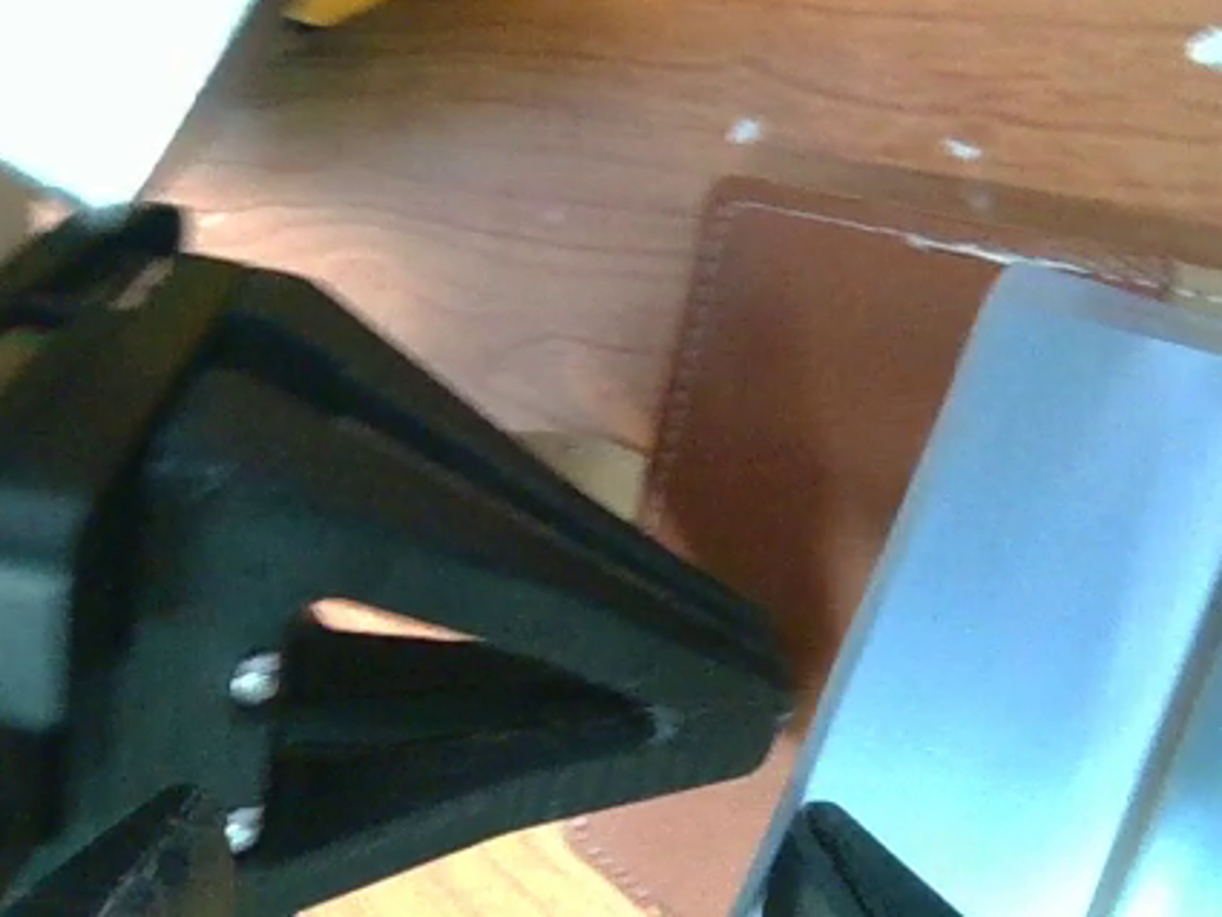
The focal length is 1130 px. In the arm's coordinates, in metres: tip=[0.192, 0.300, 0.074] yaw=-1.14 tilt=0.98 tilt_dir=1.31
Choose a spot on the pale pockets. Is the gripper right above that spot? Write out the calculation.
Pale pockets: pixel (1128, 636)
Where the gripper would land: (887, 751)
Gap right in the picture ≈ 0.027 m
Gap up in the picture ≈ 0.015 m
Picture right, in the arm's axes = (cos(yaw), sin(yaw)) = (cos(-1.14), sin(-1.14)) = (0.418, -0.909)
Picture up, in the arm's axes = (-sin(yaw), cos(yaw)) = (0.909, 0.418)
Move = gap right × picture right + gap up × picture up = 0.027 × (0.418, -0.909) + 0.015 × (0.909, 0.418) = (0.025, -0.018) m
Goal = tip + move = (0.192, 0.300) + (0.025, -0.018) = (0.217, 0.282) m
Distance to move = √(0.025² + (-0.018)²) = 0.031 m
Lined up (within 0.02 m)? 0.031 ≥ 0.02, so no
